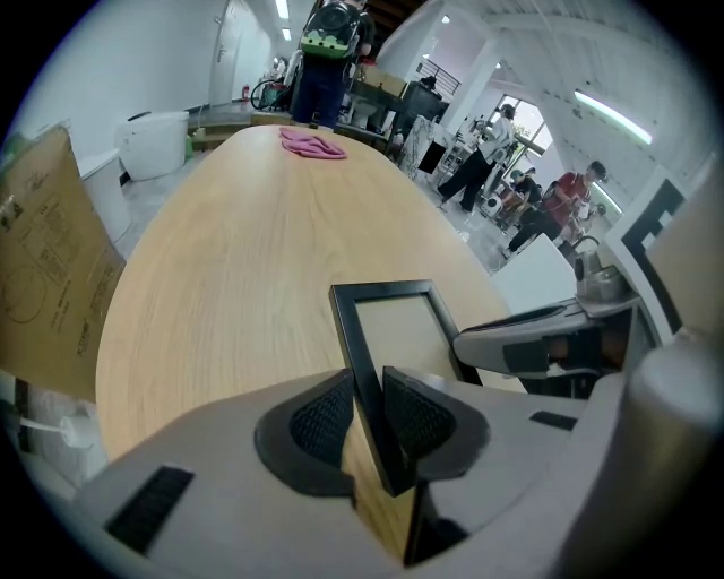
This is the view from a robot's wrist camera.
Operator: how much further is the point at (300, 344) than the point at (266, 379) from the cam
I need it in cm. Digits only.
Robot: 2.1
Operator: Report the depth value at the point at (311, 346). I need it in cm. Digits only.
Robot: 11.3
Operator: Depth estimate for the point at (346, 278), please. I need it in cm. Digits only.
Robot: 15.8
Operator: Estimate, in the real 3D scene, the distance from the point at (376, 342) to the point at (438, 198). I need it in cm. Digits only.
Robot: 234.7
